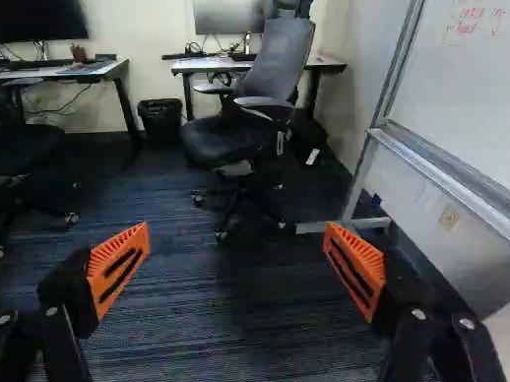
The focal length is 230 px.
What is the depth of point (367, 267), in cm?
12.7
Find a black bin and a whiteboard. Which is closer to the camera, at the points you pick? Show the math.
Black bin: pixel (159, 115), depth ≈ 205.1 cm
Whiteboard: pixel (466, 96), depth ≈ 60.7 cm
Compare the depths: 60.7 < 205.1
Closer to the camera: whiteboard
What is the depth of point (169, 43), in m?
1.954
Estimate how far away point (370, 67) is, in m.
1.424
